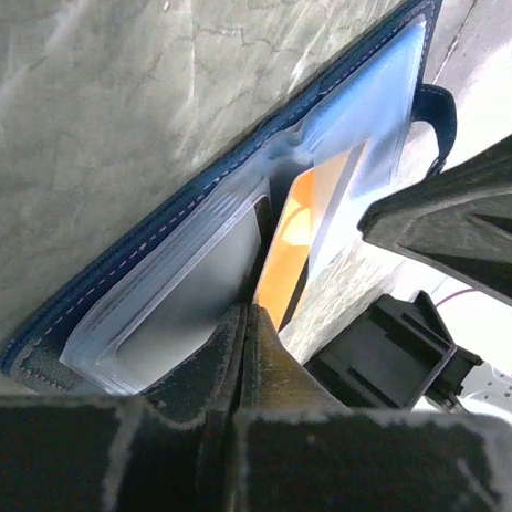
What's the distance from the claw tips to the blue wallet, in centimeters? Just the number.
6.6
